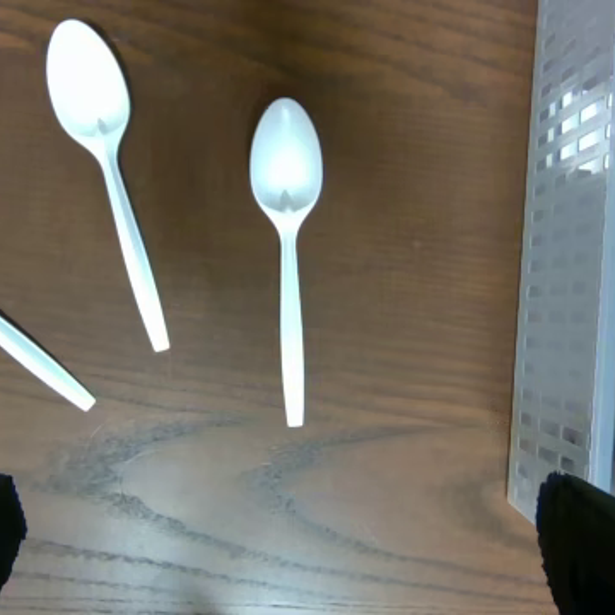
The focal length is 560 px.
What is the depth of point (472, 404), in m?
0.31
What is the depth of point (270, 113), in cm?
27.9
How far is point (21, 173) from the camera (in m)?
0.28
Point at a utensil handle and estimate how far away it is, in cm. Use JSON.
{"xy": [19, 347], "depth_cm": 28.1}
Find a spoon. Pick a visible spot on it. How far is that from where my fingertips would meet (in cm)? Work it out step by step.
Where the fingertips would meet: at (266, 504), depth ~ 9.5 cm
Spoon: at (286, 156), depth ~ 28.2 cm
Forward = object depth - fingertip depth = 28.2 - 9.5 = 18.7 cm
Right of the fingertips ~ 0.8 cm
Down from the fingertips ~ -11.1 cm
Distance = sqrt(forward**2 + right**2 + down**2) = sqrt(18.7**2 + 0.8**2 + (-11.1)**2) = 21.8 cm
